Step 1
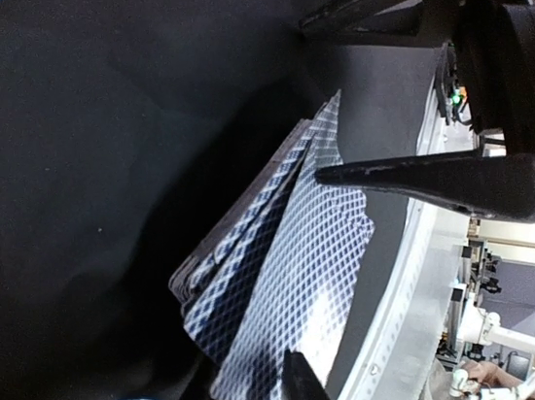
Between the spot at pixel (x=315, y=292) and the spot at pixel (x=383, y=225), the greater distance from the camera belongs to the spot at pixel (x=383, y=225).
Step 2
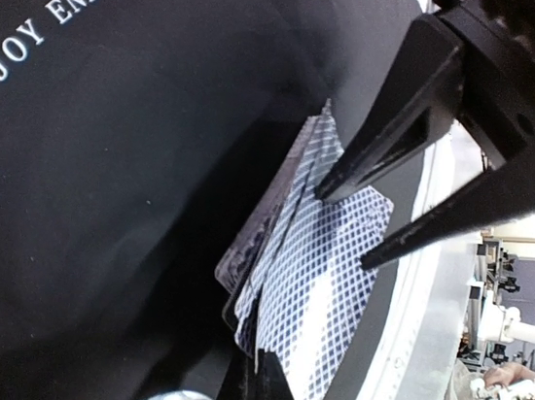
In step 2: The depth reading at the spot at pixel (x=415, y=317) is 276 millimetres.
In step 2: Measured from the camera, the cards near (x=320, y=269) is 122 millimetres away.
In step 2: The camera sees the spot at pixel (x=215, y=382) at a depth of 105 millimetres.
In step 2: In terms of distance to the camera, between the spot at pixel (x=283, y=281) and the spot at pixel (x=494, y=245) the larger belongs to the spot at pixel (x=494, y=245).
